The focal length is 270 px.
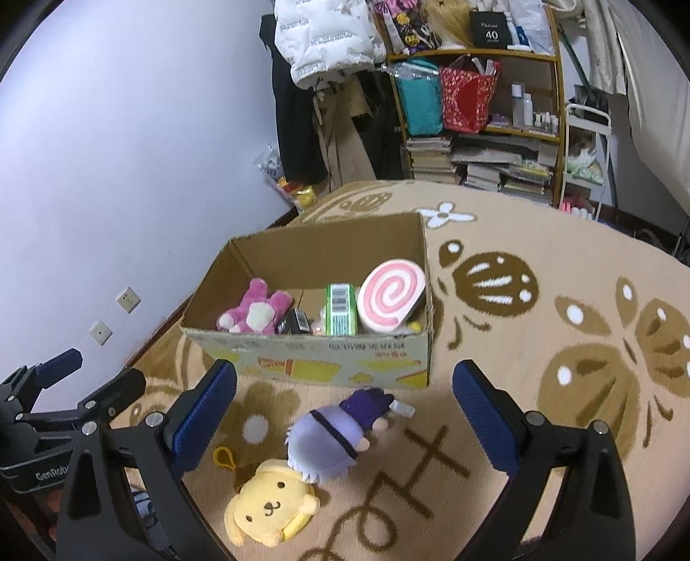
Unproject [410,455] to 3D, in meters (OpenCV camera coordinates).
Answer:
(0.060, 0.159, 0.201)

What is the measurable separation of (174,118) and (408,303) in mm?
1153

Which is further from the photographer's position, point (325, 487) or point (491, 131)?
point (491, 131)

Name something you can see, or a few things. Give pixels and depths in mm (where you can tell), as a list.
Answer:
- box (332, 358): 215 mm
- purple doll (332, 439): 185 mm
- yellow plush (269, 504): 158 mm
- pink plush (254, 308): 319 mm
- rug (589, 385)

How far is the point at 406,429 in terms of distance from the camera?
22.1cm

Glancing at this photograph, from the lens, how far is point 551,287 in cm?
27.3

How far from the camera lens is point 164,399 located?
31.2 centimetres

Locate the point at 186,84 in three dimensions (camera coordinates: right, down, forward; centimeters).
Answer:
(-66.1, -82.6, 75.1)

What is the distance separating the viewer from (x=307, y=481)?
17.7 centimetres

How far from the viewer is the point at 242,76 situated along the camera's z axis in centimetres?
91.3

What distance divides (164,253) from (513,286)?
3.917ft

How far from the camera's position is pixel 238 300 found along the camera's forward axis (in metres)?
0.339

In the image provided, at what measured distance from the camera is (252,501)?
160 mm

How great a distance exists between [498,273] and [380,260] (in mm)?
163

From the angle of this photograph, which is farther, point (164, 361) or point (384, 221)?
point (164, 361)

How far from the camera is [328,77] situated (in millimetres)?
802

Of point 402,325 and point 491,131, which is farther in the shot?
point 491,131

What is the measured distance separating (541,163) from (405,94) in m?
0.623
